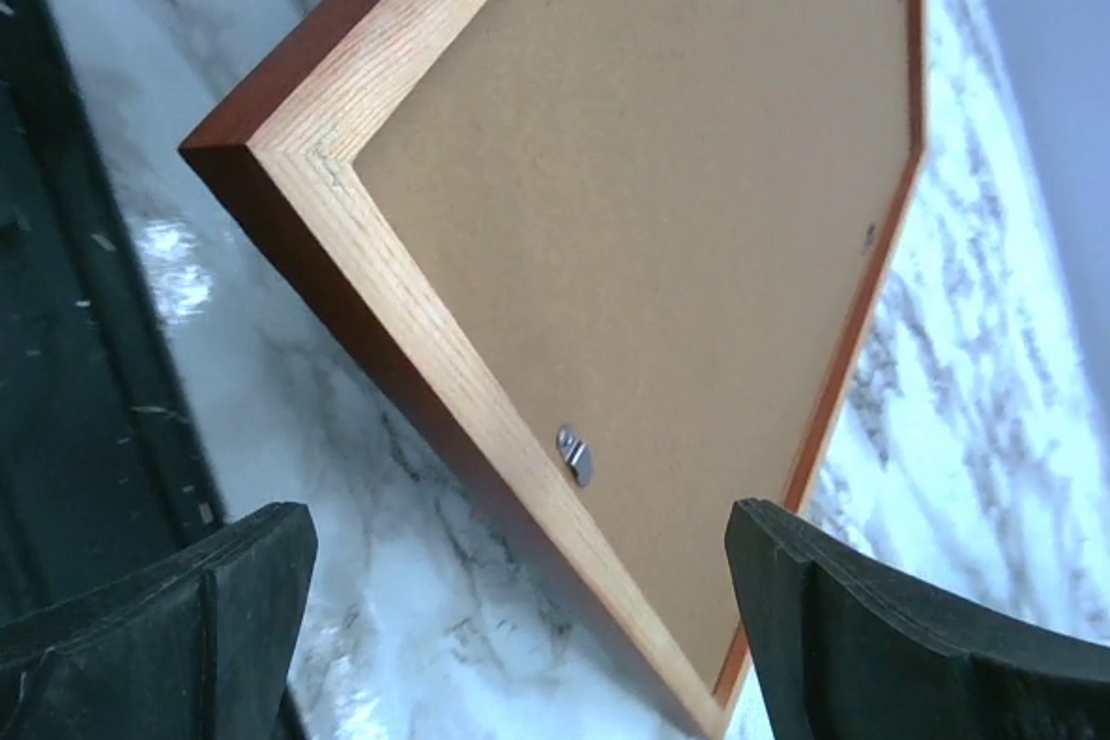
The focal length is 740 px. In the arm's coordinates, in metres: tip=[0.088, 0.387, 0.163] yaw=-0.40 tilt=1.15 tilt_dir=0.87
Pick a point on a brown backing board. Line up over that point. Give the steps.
Brown backing board: pixel (592, 212)
Where the gripper would land: (315, 541)
Offset right in the picture ≈ 0.039 m
Offset up in the picture ≈ 0.088 m
Picture right, in the arm's axes = (cos(yaw), sin(yaw)) = (cos(-0.40), sin(-0.40)) = (0.921, -0.389)
Picture up, in the arm's axes = (-sin(yaw), cos(yaw)) = (0.389, 0.921)
Move = offset right * picture right + offset up * picture up = 0.039 * (0.921, -0.389) + 0.088 * (0.389, 0.921) = (0.070, 0.066) m
New position = tip + move = (0.088, 0.387) + (0.070, 0.066) = (0.158, 0.453) m
Distance to move = sqrt(0.070^2 + 0.066^2) = 0.096 m
Lined up before moving (within 0.02 m)? 0.096 >= 0.02, so no
